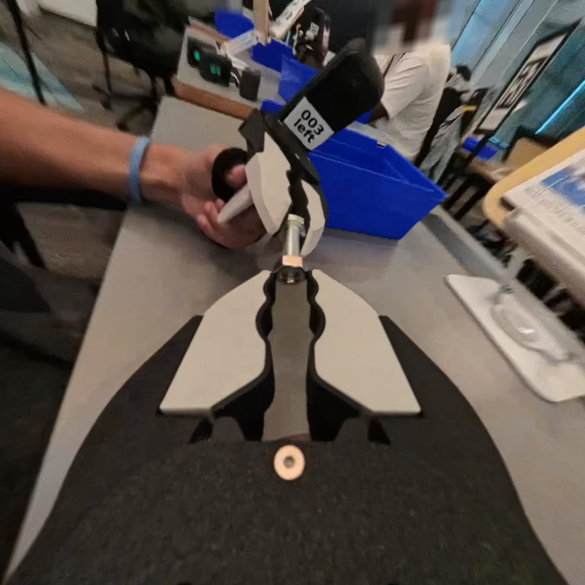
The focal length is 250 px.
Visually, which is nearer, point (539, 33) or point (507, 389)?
point (507, 389)

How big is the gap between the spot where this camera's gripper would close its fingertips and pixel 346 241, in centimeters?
28.3

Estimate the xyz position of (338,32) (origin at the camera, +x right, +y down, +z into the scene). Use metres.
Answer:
(0.529, -2.995, 2.830)

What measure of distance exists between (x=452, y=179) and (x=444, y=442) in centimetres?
141.1

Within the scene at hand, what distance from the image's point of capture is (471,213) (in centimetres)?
351.8

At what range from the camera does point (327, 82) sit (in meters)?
0.19

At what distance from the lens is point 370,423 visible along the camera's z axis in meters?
0.06

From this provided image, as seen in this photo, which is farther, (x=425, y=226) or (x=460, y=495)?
(x=425, y=226)

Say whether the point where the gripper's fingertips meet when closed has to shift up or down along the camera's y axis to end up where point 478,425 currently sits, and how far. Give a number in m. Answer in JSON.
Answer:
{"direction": "down", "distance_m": 0.042}

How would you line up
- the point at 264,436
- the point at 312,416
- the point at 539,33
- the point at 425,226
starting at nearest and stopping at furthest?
1. the point at 264,436
2. the point at 312,416
3. the point at 425,226
4. the point at 539,33

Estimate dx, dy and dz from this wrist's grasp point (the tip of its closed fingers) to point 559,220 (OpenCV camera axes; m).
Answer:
(0.335, -0.081, 0.164)

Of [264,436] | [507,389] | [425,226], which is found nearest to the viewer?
[264,436]

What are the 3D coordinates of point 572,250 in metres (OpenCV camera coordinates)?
(0.330, -0.049, 0.289)

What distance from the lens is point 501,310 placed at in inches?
16.38

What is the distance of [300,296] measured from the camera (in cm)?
28.1

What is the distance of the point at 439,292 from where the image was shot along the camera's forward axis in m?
0.40

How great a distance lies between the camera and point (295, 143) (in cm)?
22.4

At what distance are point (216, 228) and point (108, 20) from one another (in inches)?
92.01

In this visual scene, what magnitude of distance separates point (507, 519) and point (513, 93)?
141.5 cm

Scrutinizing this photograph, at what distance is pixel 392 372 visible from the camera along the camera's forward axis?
0.238 ft

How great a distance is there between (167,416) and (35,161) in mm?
323

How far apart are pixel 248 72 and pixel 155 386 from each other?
0.83 metres

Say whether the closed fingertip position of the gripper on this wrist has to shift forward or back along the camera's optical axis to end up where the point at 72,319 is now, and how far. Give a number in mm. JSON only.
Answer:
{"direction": "forward", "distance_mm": 59}

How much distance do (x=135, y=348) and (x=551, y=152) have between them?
0.56 m

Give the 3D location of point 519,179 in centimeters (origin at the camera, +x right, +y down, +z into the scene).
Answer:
(33.0, -16.4, 35.7)

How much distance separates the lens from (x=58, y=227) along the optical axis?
1085 millimetres
